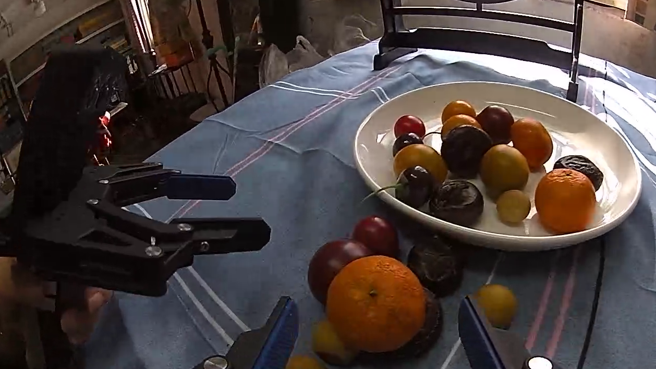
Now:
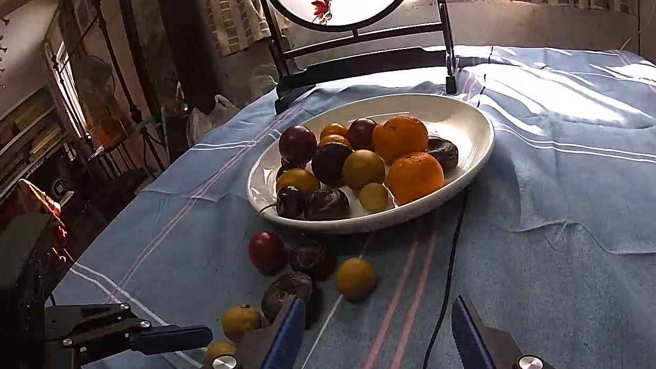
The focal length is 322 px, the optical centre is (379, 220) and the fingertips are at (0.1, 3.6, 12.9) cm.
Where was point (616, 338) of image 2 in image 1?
out of view
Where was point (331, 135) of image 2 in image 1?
[461, 115]
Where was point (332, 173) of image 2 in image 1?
[462, 162]
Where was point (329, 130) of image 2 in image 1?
[455, 107]
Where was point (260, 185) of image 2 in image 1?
[370, 152]
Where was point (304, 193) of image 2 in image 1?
[433, 179]
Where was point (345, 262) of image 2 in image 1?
[490, 288]
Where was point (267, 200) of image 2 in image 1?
[379, 173]
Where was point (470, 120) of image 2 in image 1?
[608, 143]
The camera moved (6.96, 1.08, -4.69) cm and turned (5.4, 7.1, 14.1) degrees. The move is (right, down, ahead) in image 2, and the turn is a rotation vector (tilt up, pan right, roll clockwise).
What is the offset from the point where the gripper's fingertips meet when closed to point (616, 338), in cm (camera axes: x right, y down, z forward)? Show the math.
Match in image 1: out of view, so can't triangulate
Depth by eye: about 13.2 cm
Right of the camera: about 12.9 cm
Down from the camera: about 6.5 cm
Offset = (right, down, depth) - fingertips = (12.9, 6.5, 13.2) - (0.1, 3.6, 12.9) = (12.8, 2.9, 0.3) cm
If I closed now, would that point be between the fingertips? no
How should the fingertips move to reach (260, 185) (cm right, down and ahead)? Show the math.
Match in image 1: (370, 152)
Lens distortion: too large to triangulate
Depth by eye: about 31.8 cm
Right of the camera: about -12.4 cm
Down from the camera: about -3.6 cm
Offset = (right, down, depth) - fingertips = (-12.4, -3.6, 31.8) - (0.1, 3.6, 12.9) = (-12.5, -7.2, 18.9) cm
If I closed now, would that point be between the fingertips? no
